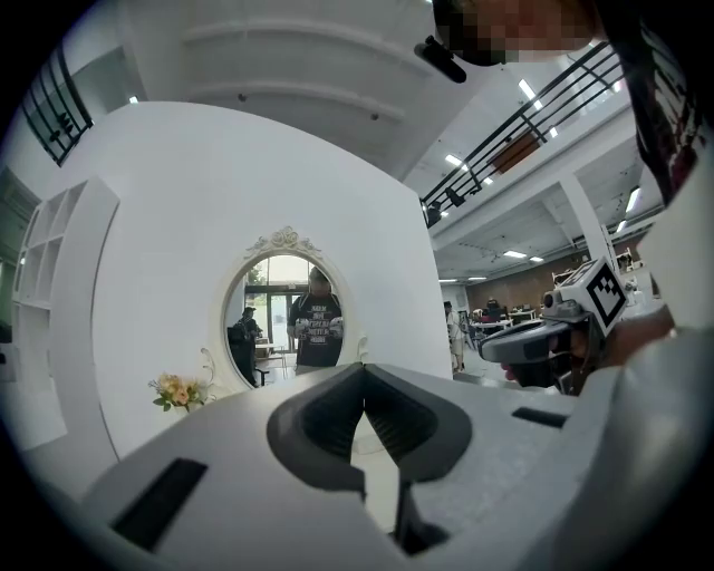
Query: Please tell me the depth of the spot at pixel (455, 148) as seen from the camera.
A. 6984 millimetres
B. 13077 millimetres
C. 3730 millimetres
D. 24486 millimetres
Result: C.
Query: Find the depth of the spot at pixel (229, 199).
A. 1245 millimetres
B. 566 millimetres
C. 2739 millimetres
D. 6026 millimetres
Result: B.
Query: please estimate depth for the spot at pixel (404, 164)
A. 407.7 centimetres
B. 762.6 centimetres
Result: A.
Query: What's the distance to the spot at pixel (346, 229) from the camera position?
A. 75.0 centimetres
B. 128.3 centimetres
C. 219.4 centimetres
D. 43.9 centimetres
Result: A.
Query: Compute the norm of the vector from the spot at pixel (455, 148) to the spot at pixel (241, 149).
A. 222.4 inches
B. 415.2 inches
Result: A.
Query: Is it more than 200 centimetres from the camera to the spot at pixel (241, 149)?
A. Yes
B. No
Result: B.
